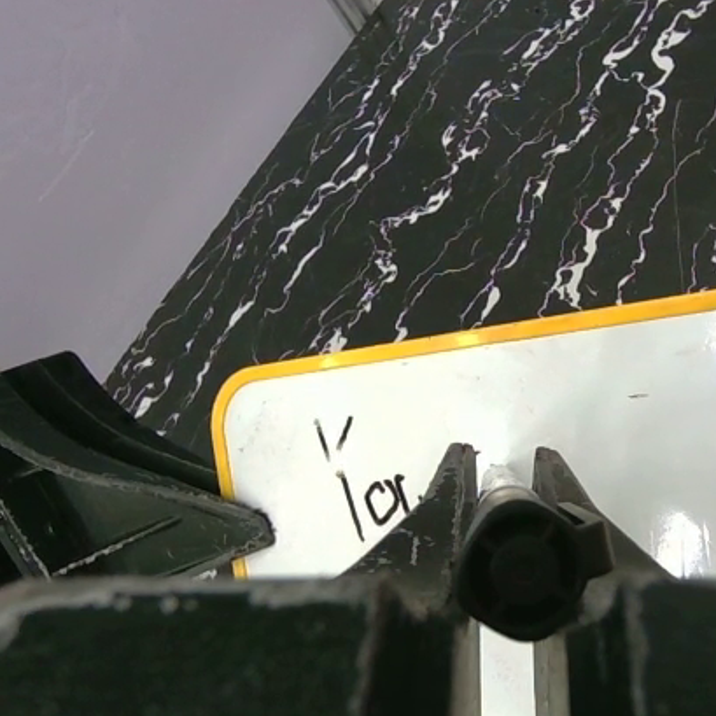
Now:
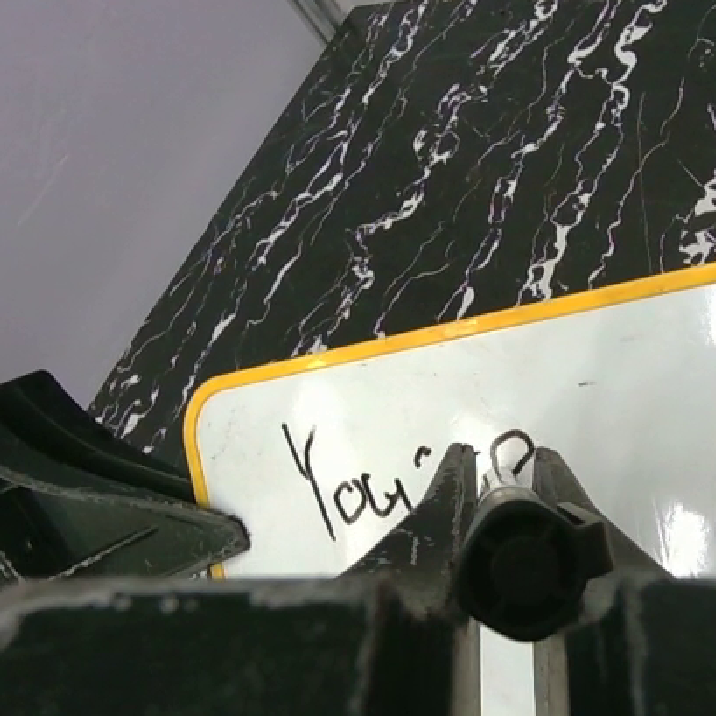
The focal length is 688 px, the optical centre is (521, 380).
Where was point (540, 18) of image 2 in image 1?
[575, 18]
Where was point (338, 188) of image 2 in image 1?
[363, 179]
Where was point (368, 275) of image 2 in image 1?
[391, 269]
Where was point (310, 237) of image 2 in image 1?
[333, 227]
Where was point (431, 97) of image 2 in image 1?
[462, 92]
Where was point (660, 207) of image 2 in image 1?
[694, 216]
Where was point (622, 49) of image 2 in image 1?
[659, 54]
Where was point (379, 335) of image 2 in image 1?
[400, 330]
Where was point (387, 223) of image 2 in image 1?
[413, 217]
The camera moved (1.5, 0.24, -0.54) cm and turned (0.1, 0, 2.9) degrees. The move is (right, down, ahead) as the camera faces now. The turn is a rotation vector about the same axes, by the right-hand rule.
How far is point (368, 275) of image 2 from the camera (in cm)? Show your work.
Match in image 1: (391, 269)
Lens distortion: small
With the camera's turn undone = (391, 269) rotated by (-0.1, 0, -2.9) degrees = (386, 277)
Parallax in x = 386 - 368 = 18 px
Pixels from centre = 386 - 521 = -135 px
Depth = (focal length × move right - pixels from centre × move ahead) / parallax = (688 × 1.5 - (-135) × (-0.54)) / 18 = (1032 - 72.9) / 18 = 959.1 / 18 = 53.3 cm
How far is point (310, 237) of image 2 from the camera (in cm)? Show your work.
Match in image 1: (333, 227)
Lens distortion: small
With the camera's turn undone = (333, 227) rotated by (-0.1, 0, -2.9) degrees = (326, 238)
Parallax in x = 326 - 310 = 16 px
Pixels from centre = 326 - 521 = -195 px
Depth = (focal length × move right - pixels from centre × move ahead) / parallax = (688 × 1.5 - (-195) × (-0.54)) / 16 = (1032 - 105.3) / 16 = 926.7 / 16 = 57.9 cm
